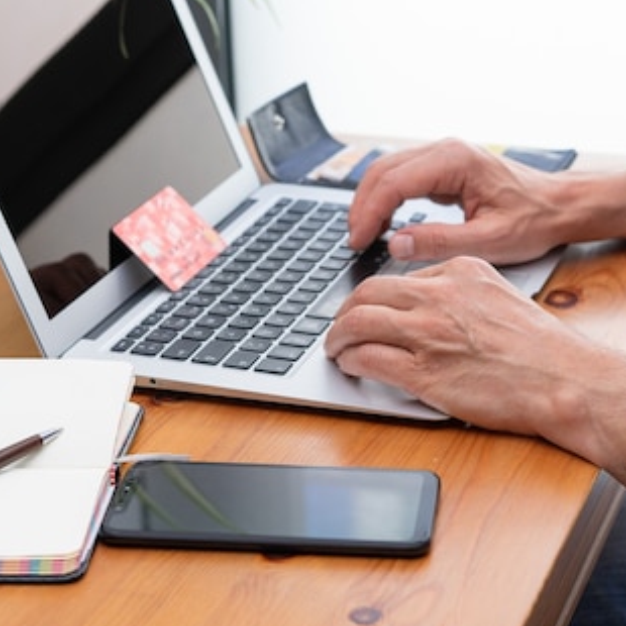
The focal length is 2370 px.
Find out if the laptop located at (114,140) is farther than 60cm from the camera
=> Yep.
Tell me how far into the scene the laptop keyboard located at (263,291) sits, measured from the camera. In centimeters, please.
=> 128.7cm.
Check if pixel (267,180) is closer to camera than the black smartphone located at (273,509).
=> Nope.
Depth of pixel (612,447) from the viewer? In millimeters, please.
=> 1114mm.
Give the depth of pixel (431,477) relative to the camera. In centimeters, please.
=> 109.2cm.
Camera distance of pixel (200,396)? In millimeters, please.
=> 1186mm.
